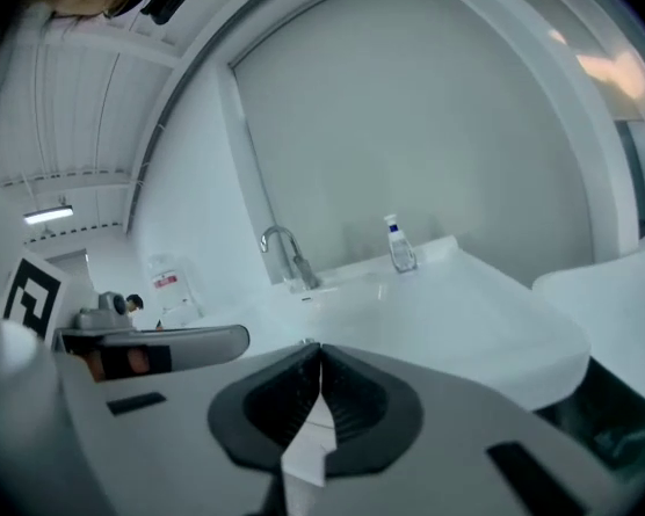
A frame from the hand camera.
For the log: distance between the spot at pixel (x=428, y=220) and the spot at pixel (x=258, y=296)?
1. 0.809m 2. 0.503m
1

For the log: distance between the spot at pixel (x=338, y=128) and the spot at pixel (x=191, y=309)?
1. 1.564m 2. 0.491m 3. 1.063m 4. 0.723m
1

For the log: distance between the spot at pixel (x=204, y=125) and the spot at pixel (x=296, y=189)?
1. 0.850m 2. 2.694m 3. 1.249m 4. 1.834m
1

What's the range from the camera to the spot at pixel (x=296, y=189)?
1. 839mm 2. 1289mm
1

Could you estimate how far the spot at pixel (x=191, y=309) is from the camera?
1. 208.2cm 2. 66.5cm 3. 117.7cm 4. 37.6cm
3

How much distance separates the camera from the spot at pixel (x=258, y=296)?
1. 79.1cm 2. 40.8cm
1

